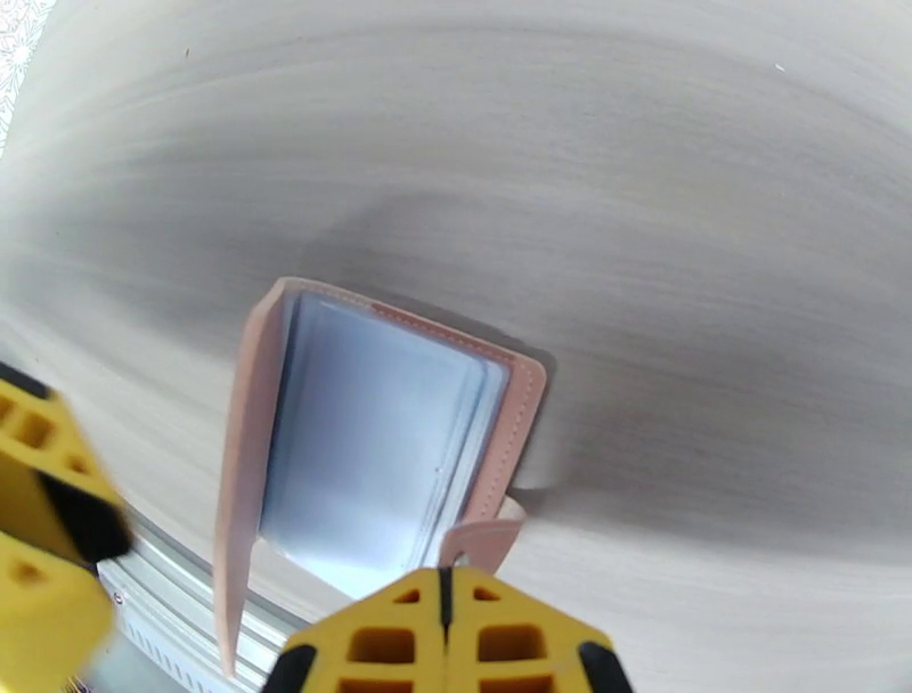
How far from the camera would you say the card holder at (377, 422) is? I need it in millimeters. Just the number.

144

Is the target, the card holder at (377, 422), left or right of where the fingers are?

left

